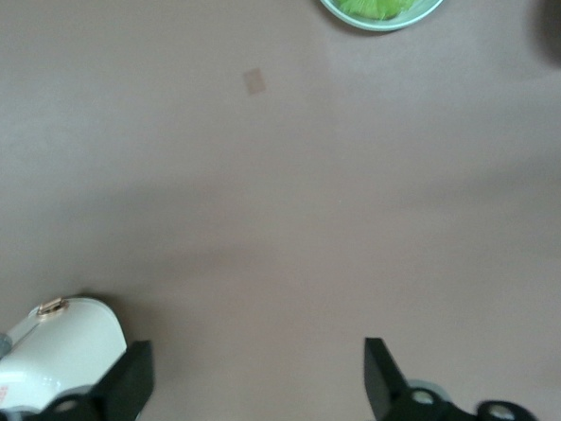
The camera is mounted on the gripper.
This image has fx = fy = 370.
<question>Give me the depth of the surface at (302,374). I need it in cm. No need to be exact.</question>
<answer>The depth is 60 centimeters.</answer>
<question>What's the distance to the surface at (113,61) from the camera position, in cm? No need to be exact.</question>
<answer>Estimated at 47 centimeters.</answer>
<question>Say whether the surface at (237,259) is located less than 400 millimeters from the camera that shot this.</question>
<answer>No</answer>
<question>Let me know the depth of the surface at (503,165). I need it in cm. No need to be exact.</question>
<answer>Around 52 centimeters.</answer>
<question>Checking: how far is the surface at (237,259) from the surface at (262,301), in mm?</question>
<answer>That's roughly 77 millimeters.</answer>
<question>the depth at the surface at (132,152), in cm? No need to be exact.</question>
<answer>Depth: 50 centimeters.</answer>
